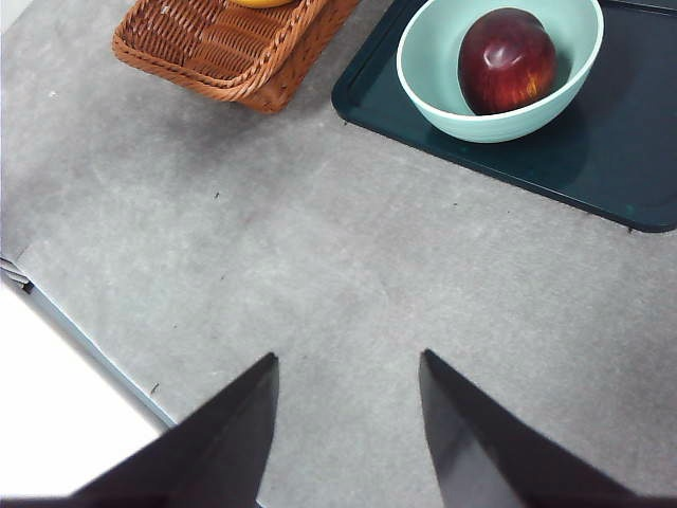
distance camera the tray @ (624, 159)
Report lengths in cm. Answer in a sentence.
The tray @ (624, 159) appears at a camera distance of 29.5 centimetres.
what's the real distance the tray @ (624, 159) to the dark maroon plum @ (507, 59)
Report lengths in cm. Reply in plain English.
Straight-line distance, the tray @ (624, 159) to the dark maroon plum @ (507, 59): 9.5 centimetres.
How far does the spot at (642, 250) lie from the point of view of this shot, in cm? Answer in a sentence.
Along the camera's viewing axis, the spot at (642, 250) is 27.4 centimetres out.
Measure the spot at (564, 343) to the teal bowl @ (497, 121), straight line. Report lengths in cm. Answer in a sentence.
The 3D distance between the spot at (564, 343) and the teal bowl @ (497, 121) comes to 13.1 centimetres.
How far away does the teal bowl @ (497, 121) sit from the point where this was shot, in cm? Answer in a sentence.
The teal bowl @ (497, 121) is at a depth of 27.1 centimetres.
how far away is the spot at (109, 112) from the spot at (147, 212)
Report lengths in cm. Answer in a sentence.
The spot at (109, 112) lies at a distance from the spot at (147, 212) of about 15.0 centimetres.
